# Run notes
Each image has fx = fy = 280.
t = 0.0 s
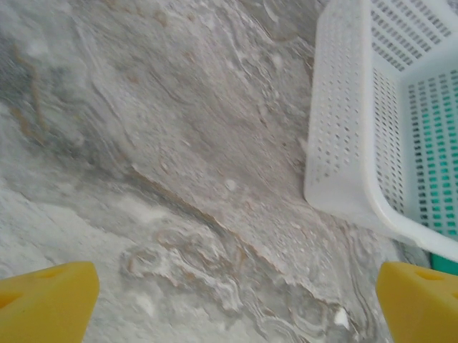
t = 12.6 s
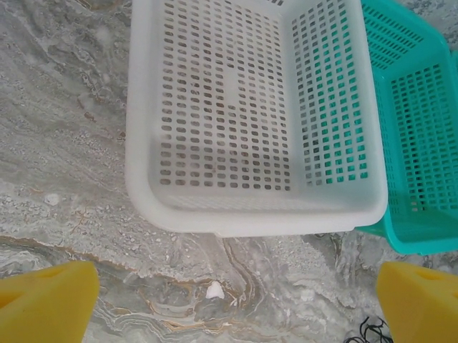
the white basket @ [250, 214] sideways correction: 11mm to the right
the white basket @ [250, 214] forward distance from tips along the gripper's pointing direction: 108mm
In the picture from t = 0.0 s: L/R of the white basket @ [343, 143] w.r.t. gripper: right
